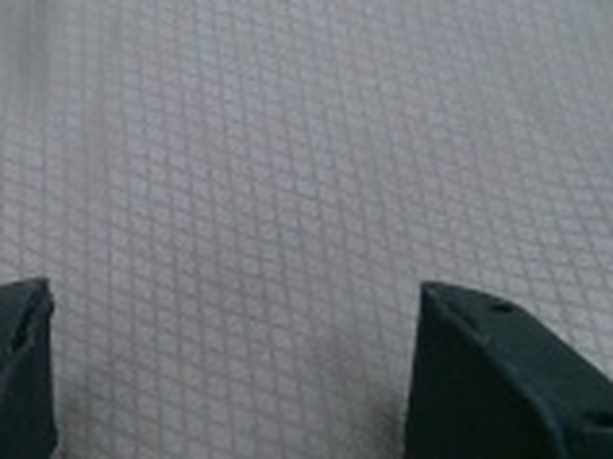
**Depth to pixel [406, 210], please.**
132 mm from the camera.

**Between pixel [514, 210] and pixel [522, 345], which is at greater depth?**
Farther: pixel [514, 210]

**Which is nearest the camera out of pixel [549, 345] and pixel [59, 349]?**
That's pixel [549, 345].

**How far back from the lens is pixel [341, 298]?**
Roughly 121 mm.

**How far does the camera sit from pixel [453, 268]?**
Depth: 127 mm.

